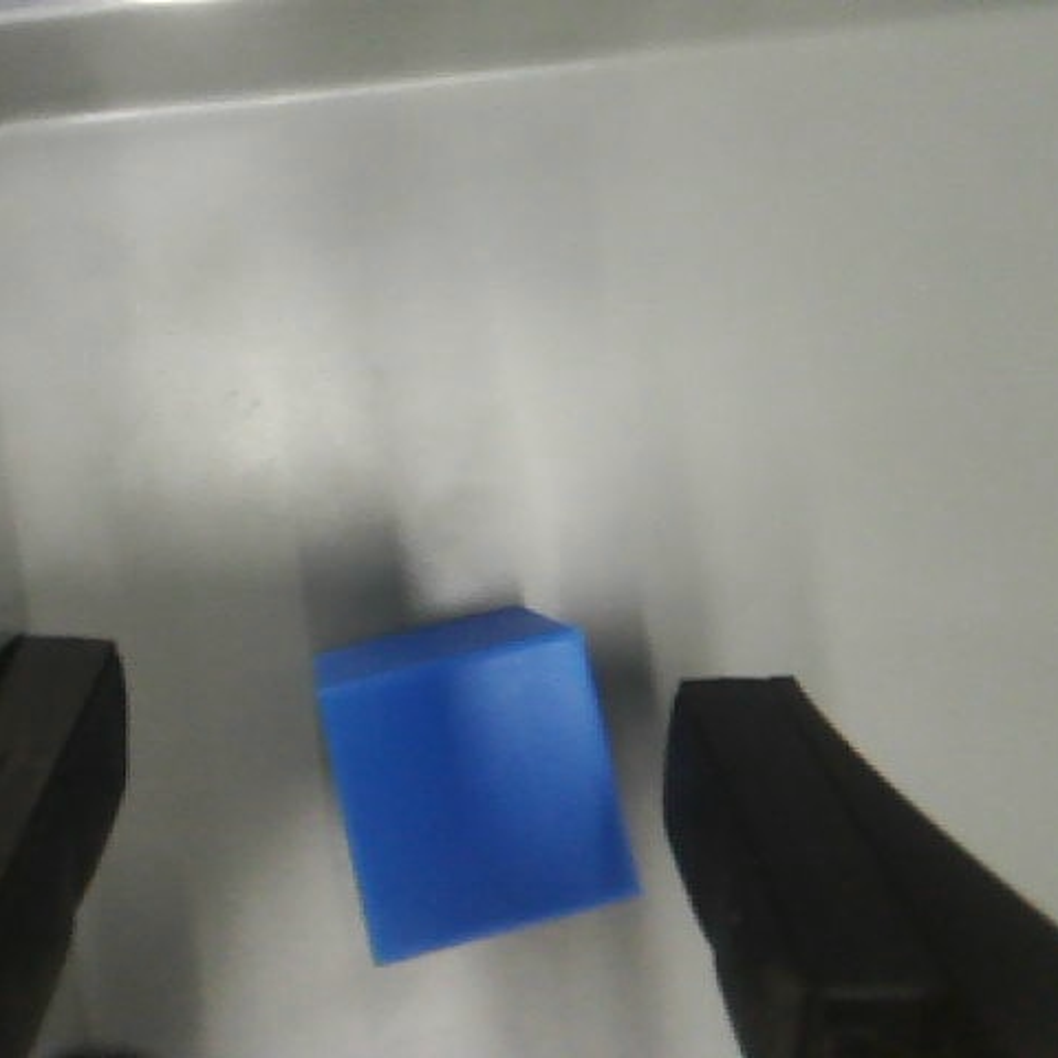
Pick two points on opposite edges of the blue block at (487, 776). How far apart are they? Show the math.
True span: about 3.4 cm
Opposite edges: (342, 809), (606, 749)
Span in the image = sqrt((606 - 342)^2 + (809 - 749)^2) = 271 px
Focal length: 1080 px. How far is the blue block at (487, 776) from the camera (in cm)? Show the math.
Distance from the camera = focal length * true span / span in the image = 1080 * 3.4 / 271 = 13.5 cm
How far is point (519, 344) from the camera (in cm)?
17.6
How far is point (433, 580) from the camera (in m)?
0.174
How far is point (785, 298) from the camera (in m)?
0.185
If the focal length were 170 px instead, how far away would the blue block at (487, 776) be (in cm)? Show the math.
Distance from the camera = focal length * true span / span in the image = 170 * 3.4 / 271 = 2.1 cm
